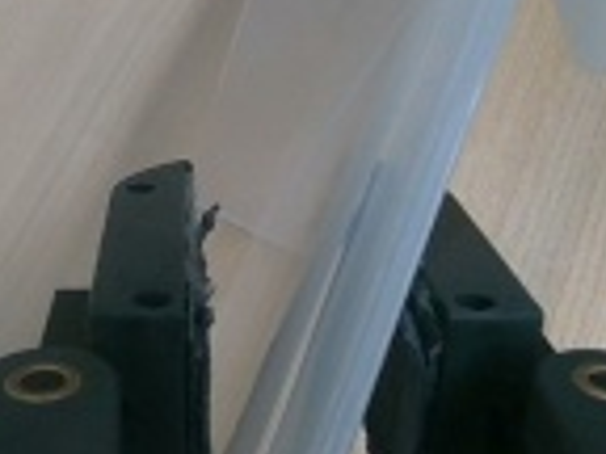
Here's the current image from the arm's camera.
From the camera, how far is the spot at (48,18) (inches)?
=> Along the camera's viewing axis, the spot at (48,18) is 7.2 inches out.
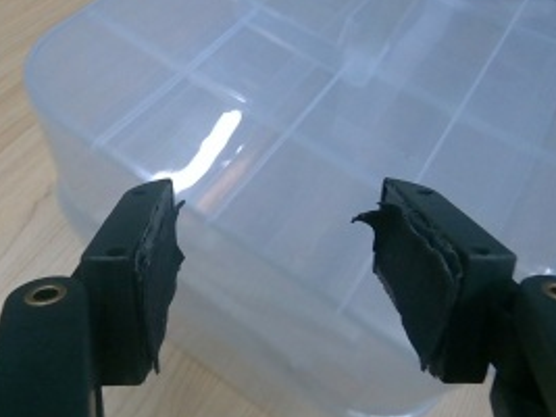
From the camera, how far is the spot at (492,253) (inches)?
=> Along the camera's viewing axis, the spot at (492,253) is 3.1 inches out.
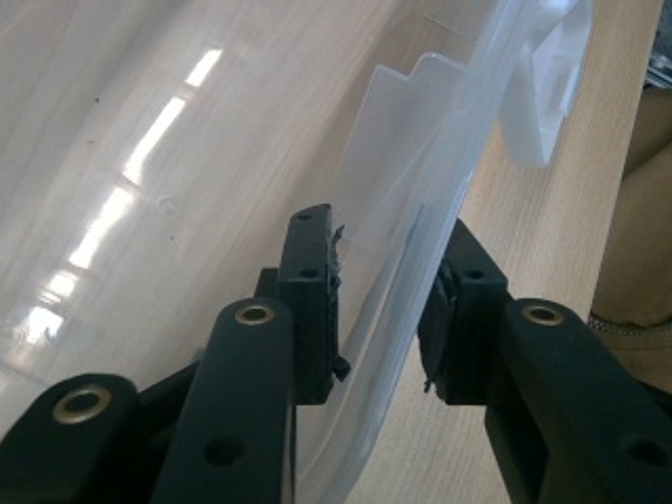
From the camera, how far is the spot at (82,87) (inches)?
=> Along the camera's viewing axis, the spot at (82,87) is 7.0 inches out.
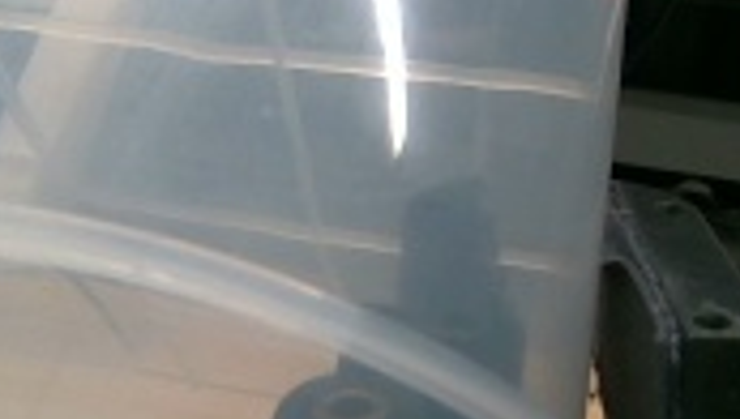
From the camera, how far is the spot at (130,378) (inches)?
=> Along the camera's viewing axis, the spot at (130,378) is 2.4 inches out.
